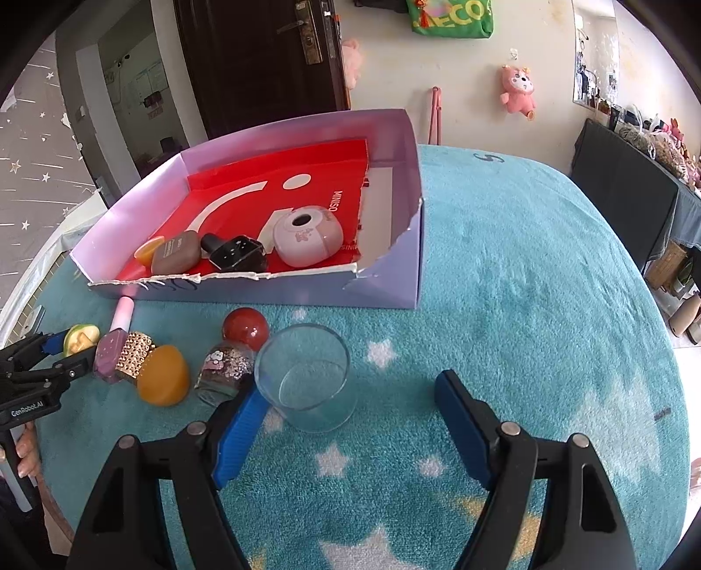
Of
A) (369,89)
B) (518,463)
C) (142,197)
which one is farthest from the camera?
(369,89)

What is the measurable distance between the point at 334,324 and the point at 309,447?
0.068 meters

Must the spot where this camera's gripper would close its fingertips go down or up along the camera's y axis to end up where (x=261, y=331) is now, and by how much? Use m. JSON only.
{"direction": "up", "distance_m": 0.023}

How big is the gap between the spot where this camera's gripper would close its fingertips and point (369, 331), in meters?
0.028

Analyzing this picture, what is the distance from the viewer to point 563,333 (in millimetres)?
123

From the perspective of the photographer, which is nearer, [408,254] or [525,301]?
[408,254]

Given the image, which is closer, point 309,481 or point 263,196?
point 309,481

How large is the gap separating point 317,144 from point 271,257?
0.553 ft

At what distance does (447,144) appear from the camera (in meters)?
1.022

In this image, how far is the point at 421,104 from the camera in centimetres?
90.4

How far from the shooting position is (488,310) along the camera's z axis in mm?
141

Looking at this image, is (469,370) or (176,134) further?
(176,134)

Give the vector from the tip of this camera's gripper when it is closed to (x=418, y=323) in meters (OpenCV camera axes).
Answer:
(0.036, -0.026, 0.014)

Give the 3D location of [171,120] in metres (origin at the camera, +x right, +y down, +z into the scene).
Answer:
(-2.717, -2.781, 2.647)

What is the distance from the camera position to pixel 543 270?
0.508 feet

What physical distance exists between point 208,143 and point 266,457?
36.6cm

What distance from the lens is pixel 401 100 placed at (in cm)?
90.8

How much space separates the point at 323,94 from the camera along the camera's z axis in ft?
2.327

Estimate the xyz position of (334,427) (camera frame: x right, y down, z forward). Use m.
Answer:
(-0.008, 0.055, 0.111)

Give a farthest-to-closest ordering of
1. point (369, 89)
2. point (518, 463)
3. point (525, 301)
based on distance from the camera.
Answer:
point (369, 89), point (525, 301), point (518, 463)

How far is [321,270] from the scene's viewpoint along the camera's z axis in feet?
0.388

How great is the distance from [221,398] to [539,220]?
27.4 centimetres

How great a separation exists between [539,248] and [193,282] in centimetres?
24.2

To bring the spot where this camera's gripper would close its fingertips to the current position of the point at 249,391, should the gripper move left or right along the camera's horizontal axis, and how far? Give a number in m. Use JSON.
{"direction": "left", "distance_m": 0.040}

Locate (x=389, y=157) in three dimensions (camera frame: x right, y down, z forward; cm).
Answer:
(4.4, -17.1, 27.8)

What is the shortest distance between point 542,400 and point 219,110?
56.62 inches

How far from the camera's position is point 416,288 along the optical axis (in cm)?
13.6
